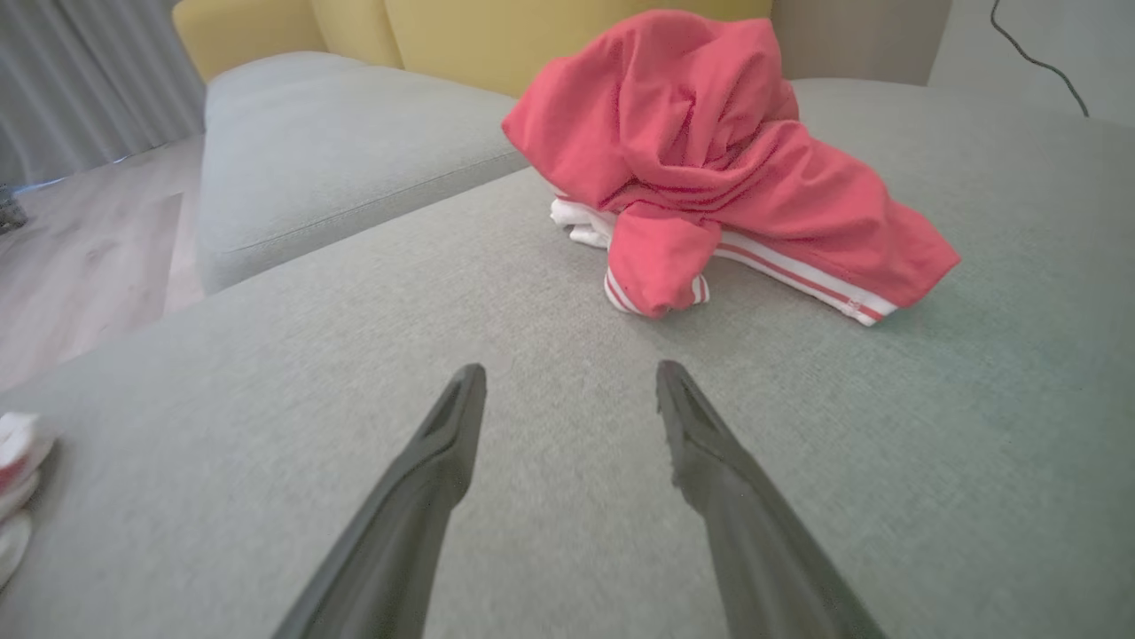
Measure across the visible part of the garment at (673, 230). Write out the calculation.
Actual size ≈ 12.0 cm
Endpoints: (603, 287), (803, 125)
Size in pixels = √((803 − 603)² + (287 − 125)²) = 257 px
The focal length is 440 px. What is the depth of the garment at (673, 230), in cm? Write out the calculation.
Depth = focal length × actual size ÷ size in pixels = 440 × 12.0 ÷ 257 = 20.5 cm
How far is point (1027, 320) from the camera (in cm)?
20.2
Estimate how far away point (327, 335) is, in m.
0.247
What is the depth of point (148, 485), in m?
0.185
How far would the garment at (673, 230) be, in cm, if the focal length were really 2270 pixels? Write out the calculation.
Depth = focal length × actual size ÷ size in pixels = 2270 × 12.0 ÷ 257 = 106.0 cm
